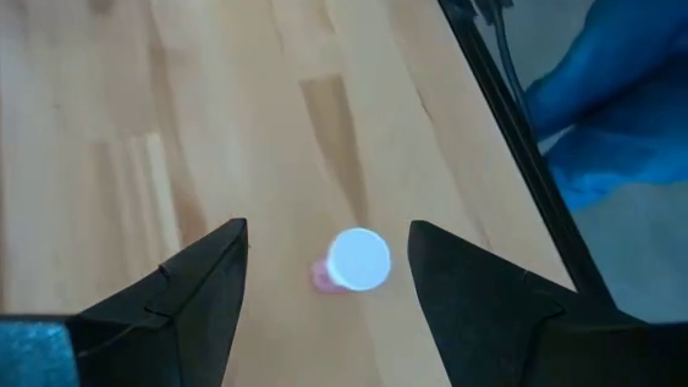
The white cap at (358, 256) lies ahead of the gripper tips, along the gripper axis, by 2.0 inches.
I need to move sideways to line up with the white cap at (358, 256), and the move is 0.6 inches to the right.
